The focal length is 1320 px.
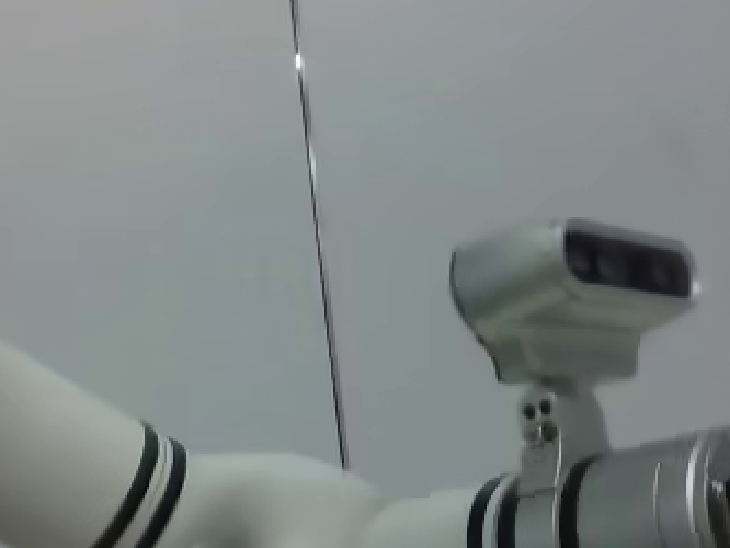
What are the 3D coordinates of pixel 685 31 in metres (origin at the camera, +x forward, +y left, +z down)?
(0.889, -0.212, -0.160)

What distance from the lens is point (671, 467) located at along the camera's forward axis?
1.319 ft

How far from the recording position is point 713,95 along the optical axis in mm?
885

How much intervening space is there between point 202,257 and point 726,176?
1.143 ft

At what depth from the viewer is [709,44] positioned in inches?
35.04

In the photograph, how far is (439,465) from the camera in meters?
0.813

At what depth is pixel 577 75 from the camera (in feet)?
2.855

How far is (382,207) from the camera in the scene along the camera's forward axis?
2.732 feet

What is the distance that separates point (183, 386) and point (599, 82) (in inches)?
13.20

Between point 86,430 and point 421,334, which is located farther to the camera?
point 421,334

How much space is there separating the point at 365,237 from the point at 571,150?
14.9 cm

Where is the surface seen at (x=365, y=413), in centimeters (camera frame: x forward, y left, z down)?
(81.0, 0.0, 8.6)

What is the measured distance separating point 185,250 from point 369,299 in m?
0.117

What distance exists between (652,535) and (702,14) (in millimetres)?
574

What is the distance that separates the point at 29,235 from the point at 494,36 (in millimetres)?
320

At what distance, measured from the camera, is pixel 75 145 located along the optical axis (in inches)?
31.60

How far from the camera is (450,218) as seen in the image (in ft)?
2.755

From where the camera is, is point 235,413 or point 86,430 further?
point 235,413

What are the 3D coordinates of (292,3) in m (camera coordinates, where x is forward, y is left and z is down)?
(0.844, 0.045, -0.170)

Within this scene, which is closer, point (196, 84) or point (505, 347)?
point (505, 347)

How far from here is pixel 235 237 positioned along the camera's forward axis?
0.812m
